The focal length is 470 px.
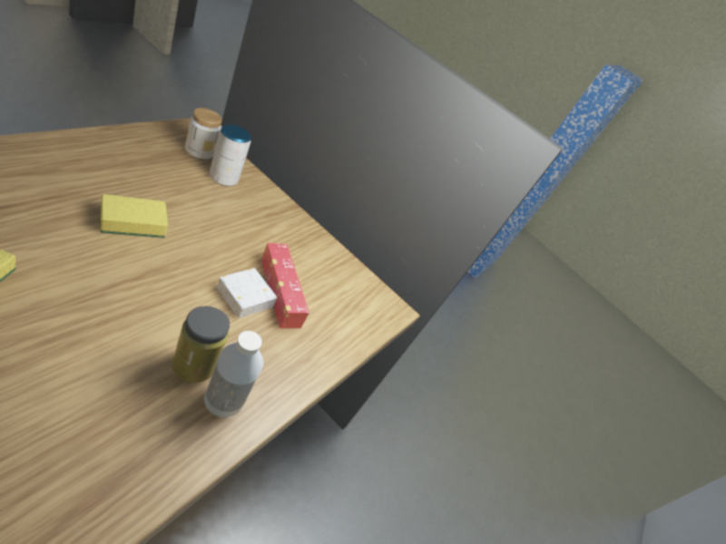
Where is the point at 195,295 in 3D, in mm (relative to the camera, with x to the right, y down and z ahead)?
(-290, 40, 822)

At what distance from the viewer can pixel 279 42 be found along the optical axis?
1120 millimetres

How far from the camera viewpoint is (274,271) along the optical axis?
0.88 metres

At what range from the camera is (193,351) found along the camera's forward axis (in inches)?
25.61

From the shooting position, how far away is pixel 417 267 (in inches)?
43.34

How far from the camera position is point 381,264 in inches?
45.65

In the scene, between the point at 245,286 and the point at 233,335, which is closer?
the point at 233,335

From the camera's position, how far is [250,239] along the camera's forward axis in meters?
0.98

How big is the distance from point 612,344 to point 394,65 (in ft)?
6.98

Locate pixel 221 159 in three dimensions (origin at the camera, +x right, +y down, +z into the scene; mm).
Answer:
(-305, -245, 1027)

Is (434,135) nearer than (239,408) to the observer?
No

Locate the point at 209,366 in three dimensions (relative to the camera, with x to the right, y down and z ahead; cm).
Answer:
(-22.2, 13.7, 68.4)

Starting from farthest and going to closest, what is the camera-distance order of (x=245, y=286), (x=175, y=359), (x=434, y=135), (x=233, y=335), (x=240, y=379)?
1. (x=434, y=135)
2. (x=245, y=286)
3. (x=233, y=335)
4. (x=175, y=359)
5. (x=240, y=379)

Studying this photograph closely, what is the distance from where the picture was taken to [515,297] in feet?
7.96

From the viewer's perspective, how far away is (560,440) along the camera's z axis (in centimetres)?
182.6

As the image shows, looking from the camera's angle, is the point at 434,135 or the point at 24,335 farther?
the point at 434,135

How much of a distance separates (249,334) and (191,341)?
0.279 ft

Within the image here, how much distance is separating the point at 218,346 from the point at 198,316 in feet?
0.16

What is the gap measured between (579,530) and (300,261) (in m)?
1.34

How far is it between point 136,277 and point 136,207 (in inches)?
5.83

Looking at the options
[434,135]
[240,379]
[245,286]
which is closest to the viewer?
[240,379]

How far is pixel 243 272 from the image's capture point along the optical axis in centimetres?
86.7

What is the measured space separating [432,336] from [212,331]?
1397 mm
